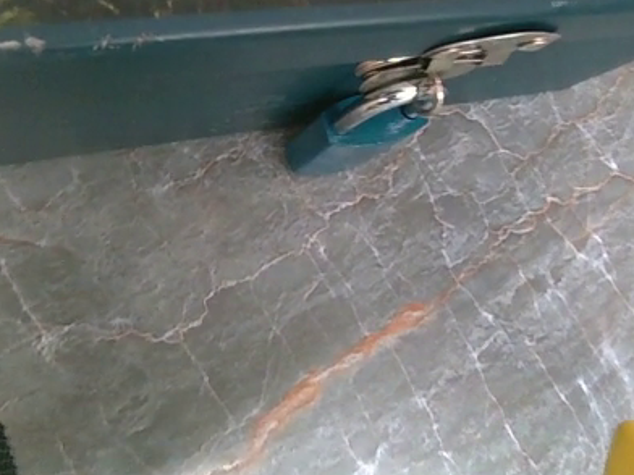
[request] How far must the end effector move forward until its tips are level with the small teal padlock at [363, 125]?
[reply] roughly 5.3 centimeters
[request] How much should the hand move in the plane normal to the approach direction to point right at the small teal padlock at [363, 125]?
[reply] right: 1.1 centimeters, up: 3.3 centimeters
